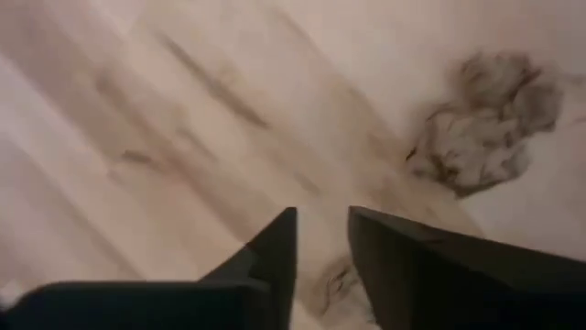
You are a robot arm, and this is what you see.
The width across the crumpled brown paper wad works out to 2.4 inches.
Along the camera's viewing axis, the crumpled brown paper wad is 7.4 inches out.
